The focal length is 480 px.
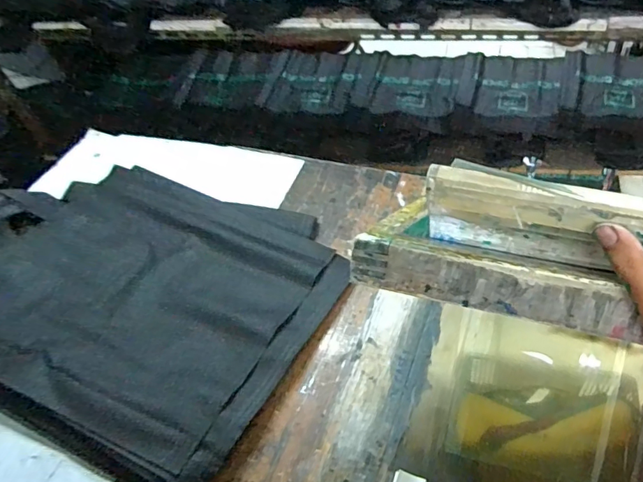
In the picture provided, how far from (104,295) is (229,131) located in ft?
3.48

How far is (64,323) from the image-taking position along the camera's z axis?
73.1 centimetres

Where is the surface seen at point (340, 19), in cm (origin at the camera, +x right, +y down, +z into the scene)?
(5.8, -56.0, 125.0)

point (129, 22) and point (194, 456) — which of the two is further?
point (129, 22)

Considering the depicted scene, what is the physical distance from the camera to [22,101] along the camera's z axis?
1698mm

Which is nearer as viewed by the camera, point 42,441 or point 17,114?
point 42,441

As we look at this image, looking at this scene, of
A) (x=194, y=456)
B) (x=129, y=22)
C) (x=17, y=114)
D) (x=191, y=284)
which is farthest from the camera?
(x=17, y=114)

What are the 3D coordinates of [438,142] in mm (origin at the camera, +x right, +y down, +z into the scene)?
(376, -312, 1488)

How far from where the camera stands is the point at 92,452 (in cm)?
63.7

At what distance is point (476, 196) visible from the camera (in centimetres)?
30.5

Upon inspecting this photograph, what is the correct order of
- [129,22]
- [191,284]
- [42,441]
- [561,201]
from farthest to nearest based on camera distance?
[129,22]
[191,284]
[42,441]
[561,201]

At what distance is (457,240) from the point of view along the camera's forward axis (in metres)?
0.35

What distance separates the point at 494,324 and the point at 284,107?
4.211ft

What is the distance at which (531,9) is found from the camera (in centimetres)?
111.9

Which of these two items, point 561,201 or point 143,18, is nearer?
point 561,201

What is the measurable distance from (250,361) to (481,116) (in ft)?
3.91

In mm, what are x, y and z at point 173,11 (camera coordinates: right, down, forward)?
(-415, -675, 1559)

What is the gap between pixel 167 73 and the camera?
1822 millimetres

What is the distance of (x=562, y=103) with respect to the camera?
1.45 metres

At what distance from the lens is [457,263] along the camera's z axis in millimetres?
320

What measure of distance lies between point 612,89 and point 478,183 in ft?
5.04

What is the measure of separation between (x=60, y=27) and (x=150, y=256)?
94.6 centimetres

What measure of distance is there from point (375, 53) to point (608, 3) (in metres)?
0.96
